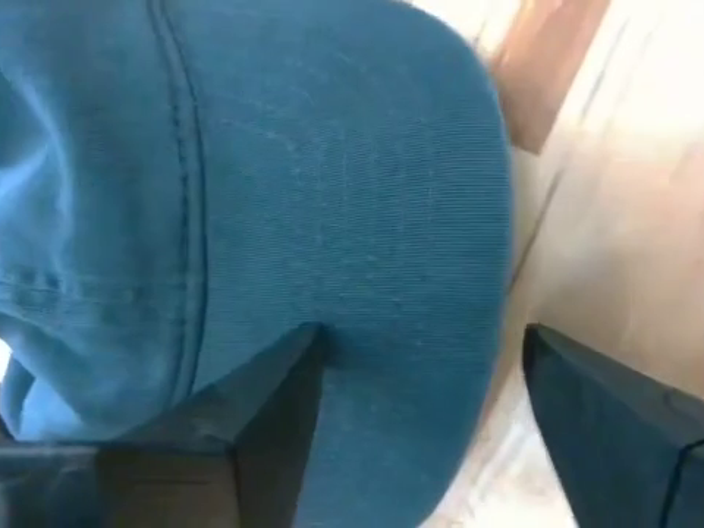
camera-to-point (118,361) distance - 12.3 cm.
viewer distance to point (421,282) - 10.8 cm.
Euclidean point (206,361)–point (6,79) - 8.3 cm.
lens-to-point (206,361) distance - 12.1 cm.
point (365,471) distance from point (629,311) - 7.4 cm.
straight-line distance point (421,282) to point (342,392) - 3.4 cm.
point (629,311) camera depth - 10.3 cm.
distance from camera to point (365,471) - 12.0 cm.
